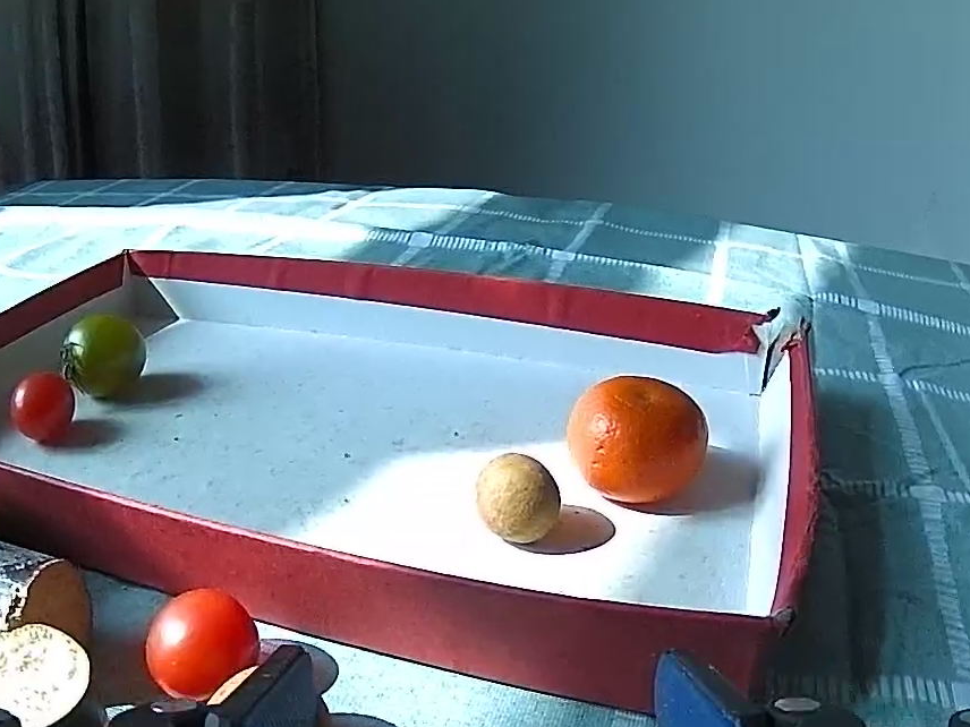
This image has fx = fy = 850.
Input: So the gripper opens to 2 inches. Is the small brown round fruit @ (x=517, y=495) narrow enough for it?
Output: yes
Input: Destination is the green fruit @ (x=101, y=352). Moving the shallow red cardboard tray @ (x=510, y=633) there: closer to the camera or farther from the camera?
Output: farther
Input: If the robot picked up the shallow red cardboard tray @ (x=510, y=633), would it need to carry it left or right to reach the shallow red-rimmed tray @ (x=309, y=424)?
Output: left
